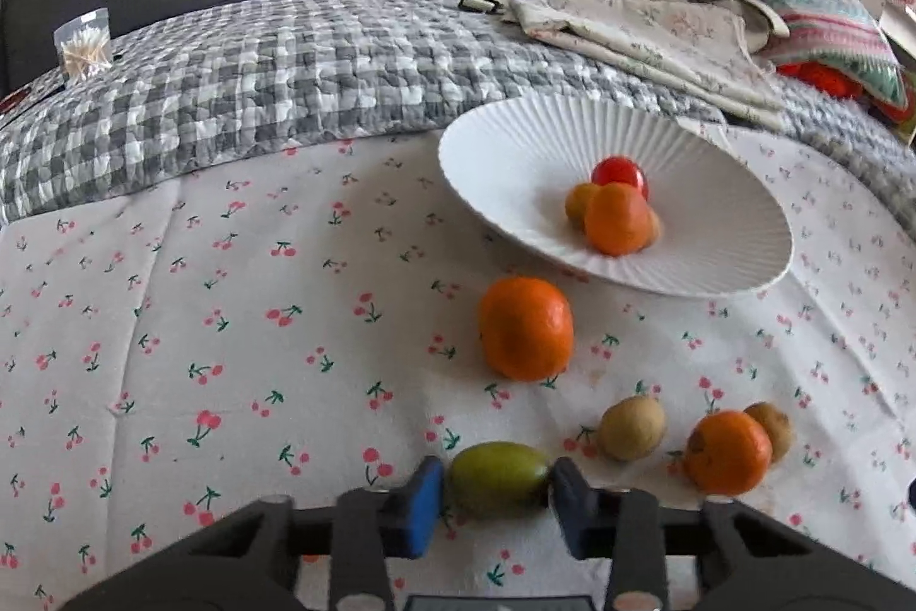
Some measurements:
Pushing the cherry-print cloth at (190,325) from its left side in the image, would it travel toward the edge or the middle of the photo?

the middle

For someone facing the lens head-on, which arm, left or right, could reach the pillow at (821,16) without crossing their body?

left

